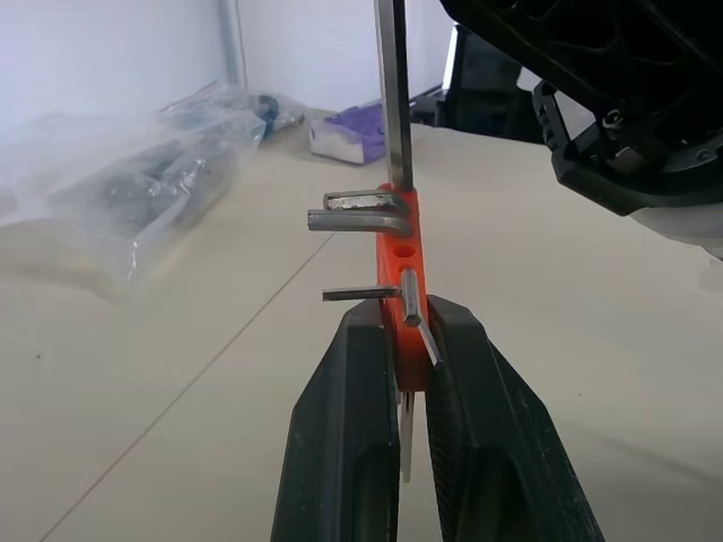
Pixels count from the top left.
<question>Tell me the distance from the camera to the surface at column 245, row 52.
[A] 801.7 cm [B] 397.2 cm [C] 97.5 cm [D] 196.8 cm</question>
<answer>[C]</answer>
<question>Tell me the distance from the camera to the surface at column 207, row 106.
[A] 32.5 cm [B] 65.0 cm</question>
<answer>[B]</answer>
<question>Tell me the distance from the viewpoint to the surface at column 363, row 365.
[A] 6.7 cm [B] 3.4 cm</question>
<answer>[A]</answer>
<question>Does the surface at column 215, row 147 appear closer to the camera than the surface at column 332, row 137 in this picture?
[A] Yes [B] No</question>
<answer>[A]</answer>
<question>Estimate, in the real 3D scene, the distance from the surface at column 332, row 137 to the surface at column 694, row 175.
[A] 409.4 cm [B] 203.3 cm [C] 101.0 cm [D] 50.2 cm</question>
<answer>[D]</answer>
